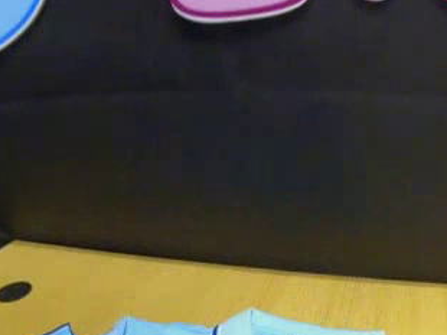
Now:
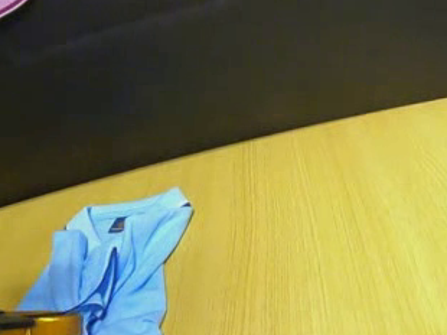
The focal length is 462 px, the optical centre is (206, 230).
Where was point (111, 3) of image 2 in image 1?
[408, 60]
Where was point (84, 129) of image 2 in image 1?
[284, 206]
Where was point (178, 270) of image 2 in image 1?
out of view
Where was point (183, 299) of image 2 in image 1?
out of view
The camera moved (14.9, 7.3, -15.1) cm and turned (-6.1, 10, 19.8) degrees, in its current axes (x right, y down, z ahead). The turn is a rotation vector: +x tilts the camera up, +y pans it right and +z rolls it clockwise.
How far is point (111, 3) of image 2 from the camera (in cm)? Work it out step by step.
Match in image 1: (408, 60)
Lens distortion: too large to triangulate
Estimated depth ≈ 47.7 cm
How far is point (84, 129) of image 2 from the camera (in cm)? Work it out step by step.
Match in image 1: (284, 206)
Lens distortion: too large to triangulate
Estimated depth ≈ 62.5 cm
